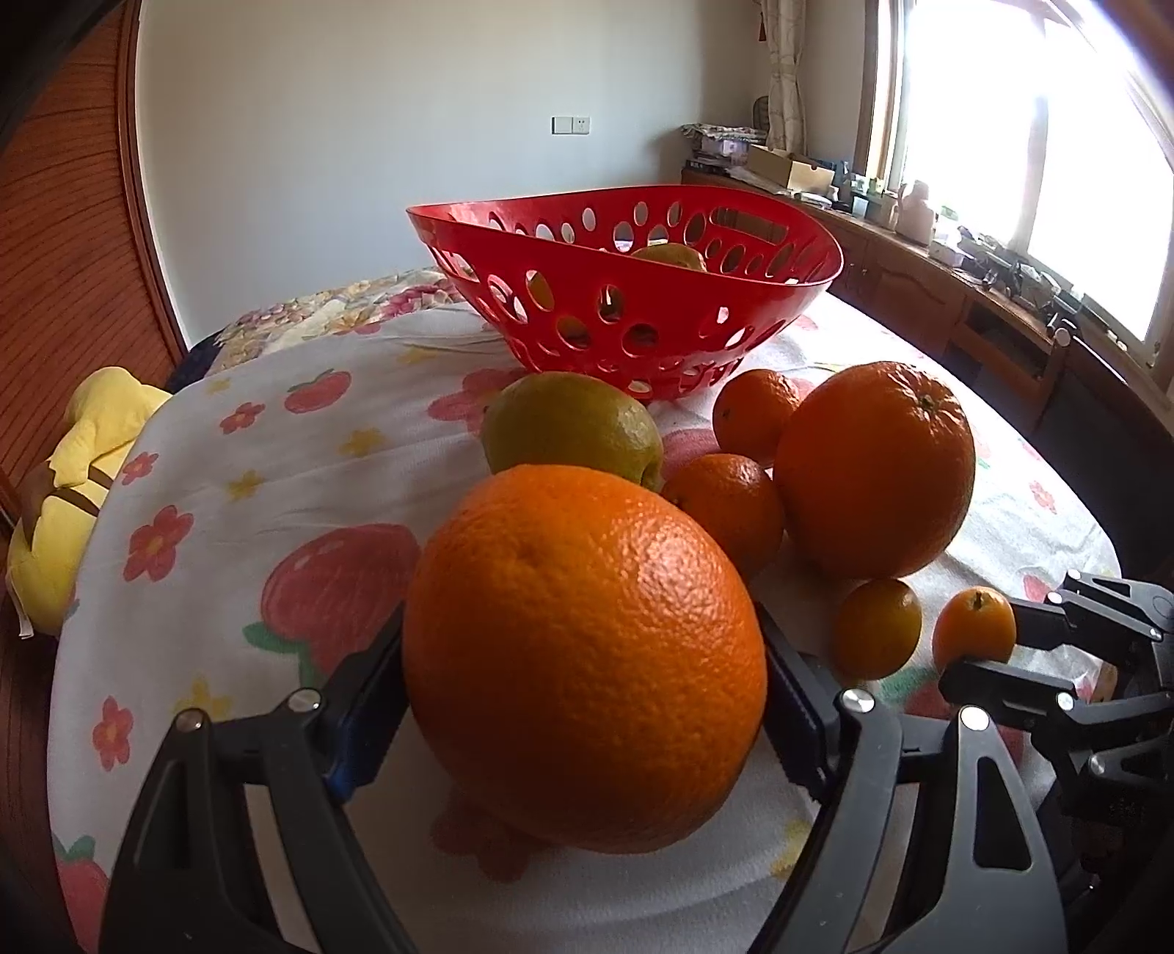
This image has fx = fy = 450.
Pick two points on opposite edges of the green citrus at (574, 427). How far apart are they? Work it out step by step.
Actual span ≈ 6.3 cm
Edges: (484, 417), (661, 437)
Apparent span = √((661 − 484)² + (437 − 417)²) = 178 px
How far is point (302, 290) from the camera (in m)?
1.624
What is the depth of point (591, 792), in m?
0.060
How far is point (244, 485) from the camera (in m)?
0.191
